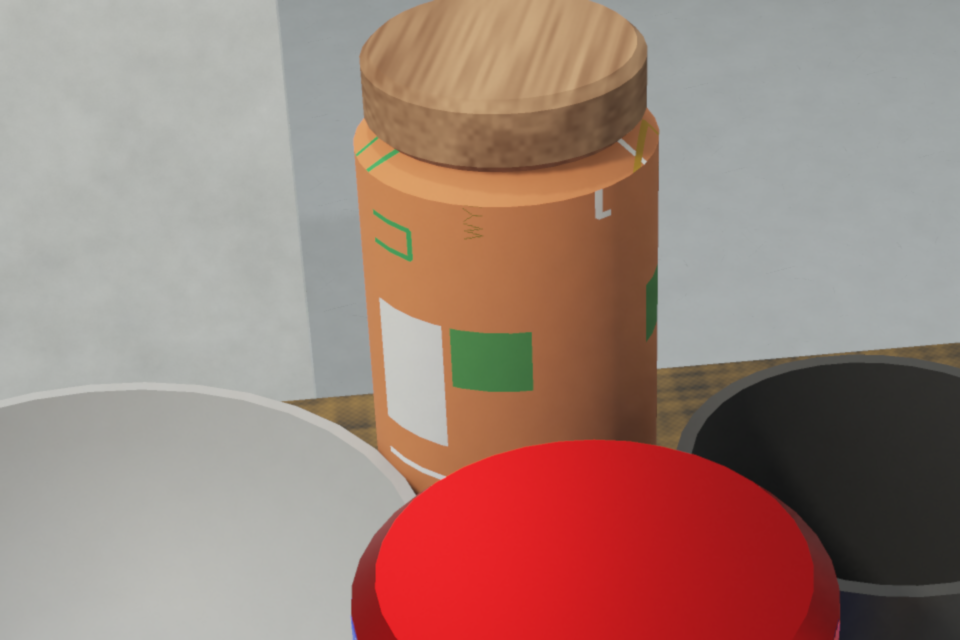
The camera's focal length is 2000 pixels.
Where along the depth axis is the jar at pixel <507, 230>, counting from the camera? 0.377 metres
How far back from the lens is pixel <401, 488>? 0.416 metres
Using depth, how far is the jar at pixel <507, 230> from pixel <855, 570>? 0.117 metres
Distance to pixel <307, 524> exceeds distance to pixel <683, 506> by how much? 0.130 metres
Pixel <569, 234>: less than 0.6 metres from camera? Yes
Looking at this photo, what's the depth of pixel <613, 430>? 0.410 metres
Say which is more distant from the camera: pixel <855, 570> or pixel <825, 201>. Pixel <825, 201>
